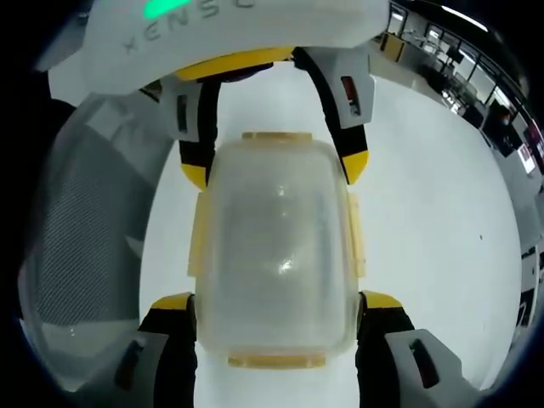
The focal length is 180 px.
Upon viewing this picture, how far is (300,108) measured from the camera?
275 mm

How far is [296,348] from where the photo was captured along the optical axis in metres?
0.110

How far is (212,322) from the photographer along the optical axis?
0.118 m

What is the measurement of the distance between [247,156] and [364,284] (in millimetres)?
184

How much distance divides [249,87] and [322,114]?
16.6 centimetres

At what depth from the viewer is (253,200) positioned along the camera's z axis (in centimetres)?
16.2

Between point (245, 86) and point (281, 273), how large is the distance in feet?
1.182

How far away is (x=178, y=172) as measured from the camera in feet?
0.736

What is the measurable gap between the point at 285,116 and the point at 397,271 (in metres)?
0.276

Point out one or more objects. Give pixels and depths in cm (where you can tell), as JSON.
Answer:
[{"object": "container", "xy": [277, 255], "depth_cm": 14.6}, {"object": "chair", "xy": [86, 238]}]

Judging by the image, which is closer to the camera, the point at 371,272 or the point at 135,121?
the point at 371,272

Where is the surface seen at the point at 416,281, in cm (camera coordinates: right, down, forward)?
(18.1, 9.2, 16.4)

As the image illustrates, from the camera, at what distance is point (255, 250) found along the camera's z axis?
14.7cm

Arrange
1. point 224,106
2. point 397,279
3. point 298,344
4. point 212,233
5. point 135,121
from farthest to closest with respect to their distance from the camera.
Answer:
1. point 224,106
2. point 135,121
3. point 397,279
4. point 212,233
5. point 298,344

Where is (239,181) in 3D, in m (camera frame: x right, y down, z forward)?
(-0.034, -0.027, 0.167)

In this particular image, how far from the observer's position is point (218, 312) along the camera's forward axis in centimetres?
12.4

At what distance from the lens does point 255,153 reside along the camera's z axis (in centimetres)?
17.5

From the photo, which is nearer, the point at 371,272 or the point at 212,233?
the point at 212,233
